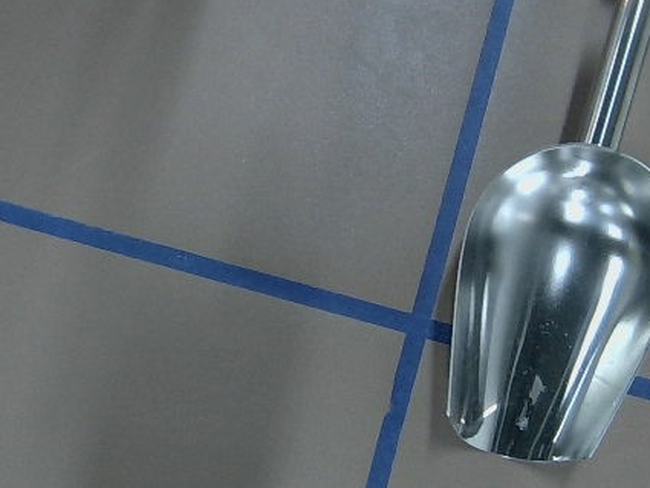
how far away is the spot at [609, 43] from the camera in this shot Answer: Around 33cm
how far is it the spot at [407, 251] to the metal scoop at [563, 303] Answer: Around 8cm
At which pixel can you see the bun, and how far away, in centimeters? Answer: No bun in view
